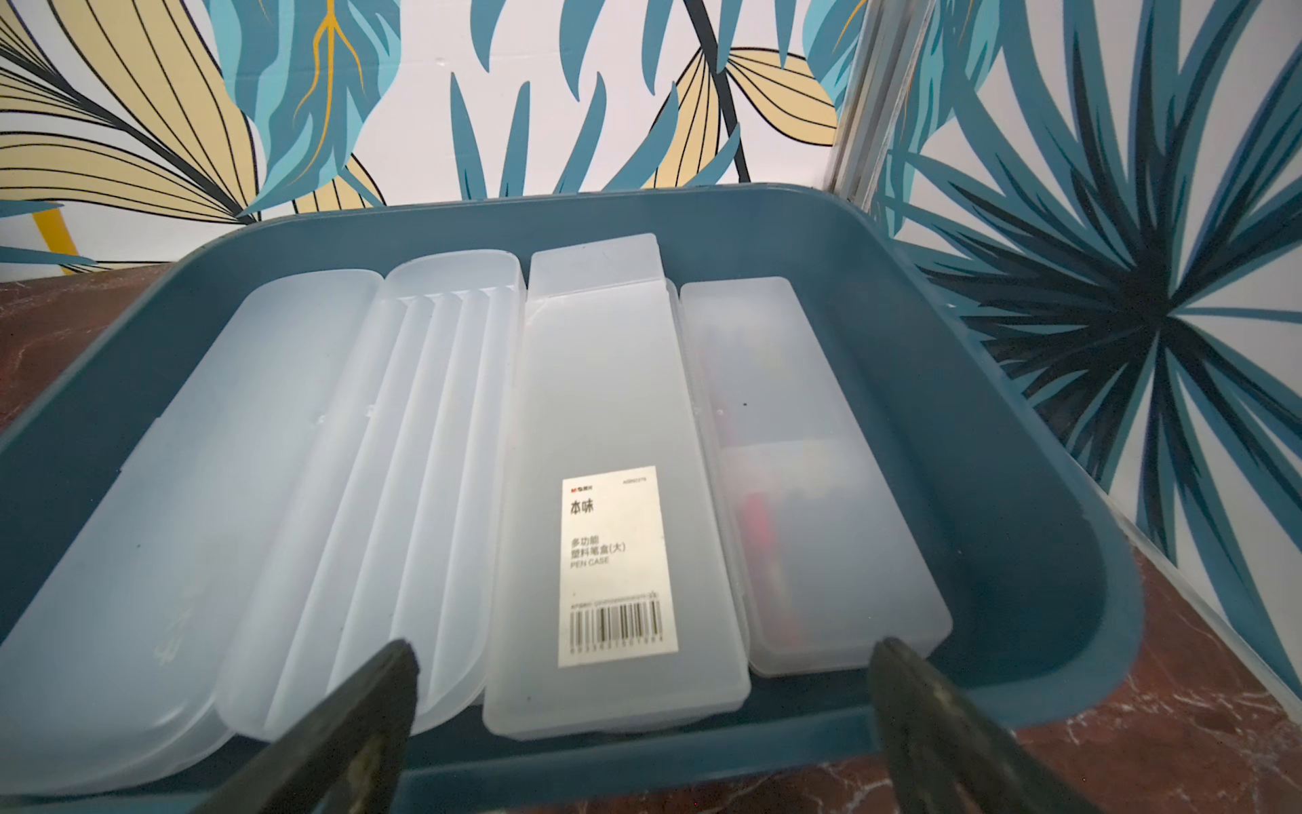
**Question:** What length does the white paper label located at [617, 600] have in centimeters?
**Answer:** 5.5 centimeters

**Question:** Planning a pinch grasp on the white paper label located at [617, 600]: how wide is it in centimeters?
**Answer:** 3.2 centimeters

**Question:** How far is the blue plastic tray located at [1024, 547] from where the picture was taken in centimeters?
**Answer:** 14.7 centimeters

